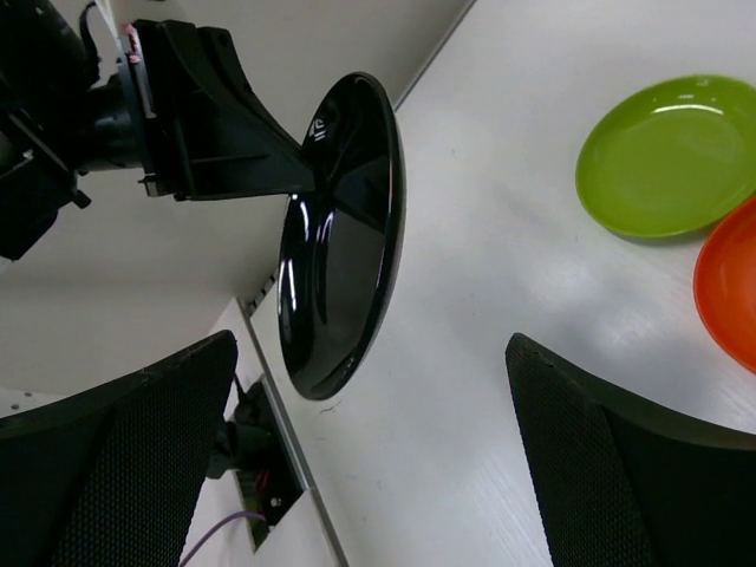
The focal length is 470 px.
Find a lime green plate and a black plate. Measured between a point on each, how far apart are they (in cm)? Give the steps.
Lime green plate: at (667, 162), depth ≈ 39.4 cm
Black plate: at (345, 227), depth ≈ 23.2 cm
Offset in the image plane ≈ 27.2 cm
Depth offset = 39.4 - 23.2 = 16.2 cm
Straight-line distance = sqrt(offset in the image plane^2 + depth offset^2) = sqrt(27.2^2 + 16.2^2) = 31.7 cm
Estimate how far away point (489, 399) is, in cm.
44.4
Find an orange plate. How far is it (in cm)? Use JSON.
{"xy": [725, 268], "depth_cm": 34.1}
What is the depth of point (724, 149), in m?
0.366
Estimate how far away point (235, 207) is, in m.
0.733
